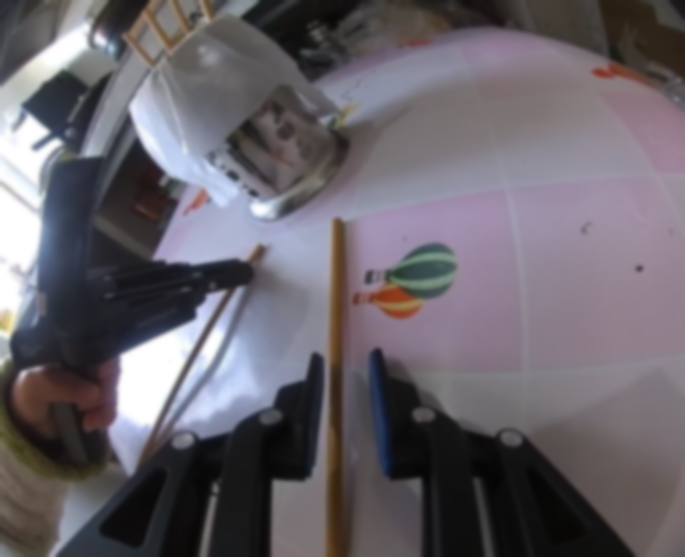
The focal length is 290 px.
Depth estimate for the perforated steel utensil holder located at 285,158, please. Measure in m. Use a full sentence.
The distance between the camera and the perforated steel utensil holder located at 285,158 comes out to 0.210 meters.
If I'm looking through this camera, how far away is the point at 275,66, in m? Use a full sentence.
Looking through the camera, the point at 275,66 is about 0.163 meters away.
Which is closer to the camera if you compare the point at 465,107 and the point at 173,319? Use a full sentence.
Of the two, the point at 465,107 and the point at 173,319, the one nearest the camera is the point at 173,319.
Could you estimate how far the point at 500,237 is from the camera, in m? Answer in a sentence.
The distance between the camera and the point at 500,237 comes out to 0.122 meters.
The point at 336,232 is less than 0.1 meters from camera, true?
no
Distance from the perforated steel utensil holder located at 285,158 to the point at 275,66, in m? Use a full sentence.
The distance from the point at 275,66 to the perforated steel utensil holder located at 285,158 is 0.074 meters.
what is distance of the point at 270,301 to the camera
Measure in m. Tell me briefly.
The point at 270,301 is at a depth of 0.192 meters.
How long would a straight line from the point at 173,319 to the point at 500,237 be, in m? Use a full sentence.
The actual distance between the point at 173,319 and the point at 500,237 is close to 0.170 meters.
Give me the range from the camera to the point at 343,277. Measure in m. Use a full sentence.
The point at 343,277 appears at a camera distance of 0.165 meters.
